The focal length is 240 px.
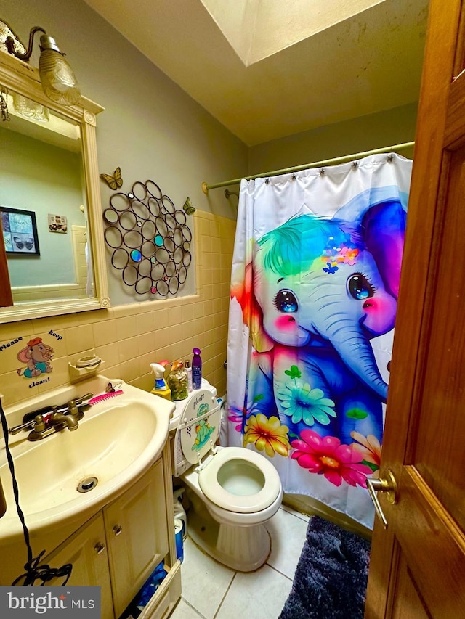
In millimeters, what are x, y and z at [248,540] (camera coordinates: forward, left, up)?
(1170, -76, -1121)

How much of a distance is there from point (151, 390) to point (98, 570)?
2.21ft

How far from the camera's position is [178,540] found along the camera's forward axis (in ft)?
3.77

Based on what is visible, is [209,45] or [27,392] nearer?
[27,392]

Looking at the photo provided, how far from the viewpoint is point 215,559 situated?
121cm

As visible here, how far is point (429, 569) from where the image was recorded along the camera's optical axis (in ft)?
1.32

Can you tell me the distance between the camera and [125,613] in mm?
866

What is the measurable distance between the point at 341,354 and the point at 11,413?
4.54 ft

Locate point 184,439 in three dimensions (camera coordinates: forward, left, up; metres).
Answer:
(1.15, 0.23, -0.62)

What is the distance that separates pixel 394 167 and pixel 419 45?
0.58 metres

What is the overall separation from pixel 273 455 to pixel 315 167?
5.56ft

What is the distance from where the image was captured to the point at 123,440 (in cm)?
90

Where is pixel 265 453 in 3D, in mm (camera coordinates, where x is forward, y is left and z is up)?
(1536, -210, -918)

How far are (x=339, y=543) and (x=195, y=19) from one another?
2496 millimetres

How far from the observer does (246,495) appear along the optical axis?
1166mm

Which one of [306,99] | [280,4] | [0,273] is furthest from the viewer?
[306,99]

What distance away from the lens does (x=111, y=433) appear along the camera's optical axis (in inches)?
35.6

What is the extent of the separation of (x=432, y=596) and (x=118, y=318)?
1.20 metres

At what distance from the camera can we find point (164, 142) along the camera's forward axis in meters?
1.28

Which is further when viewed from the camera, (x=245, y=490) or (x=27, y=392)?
(x=245, y=490)

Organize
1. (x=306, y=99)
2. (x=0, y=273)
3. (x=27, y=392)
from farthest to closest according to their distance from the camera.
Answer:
(x=306, y=99), (x=27, y=392), (x=0, y=273)

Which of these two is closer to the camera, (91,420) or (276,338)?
(91,420)

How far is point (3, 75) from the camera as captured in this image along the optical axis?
2.48 feet
